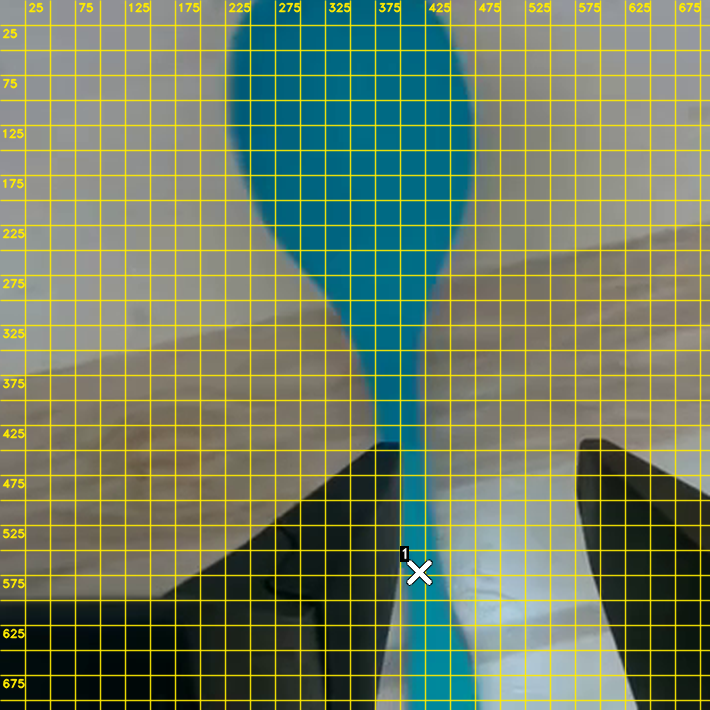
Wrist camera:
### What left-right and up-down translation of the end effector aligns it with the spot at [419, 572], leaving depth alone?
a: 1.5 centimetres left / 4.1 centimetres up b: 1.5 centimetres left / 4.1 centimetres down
b

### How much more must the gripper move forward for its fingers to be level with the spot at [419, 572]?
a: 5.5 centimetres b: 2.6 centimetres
b

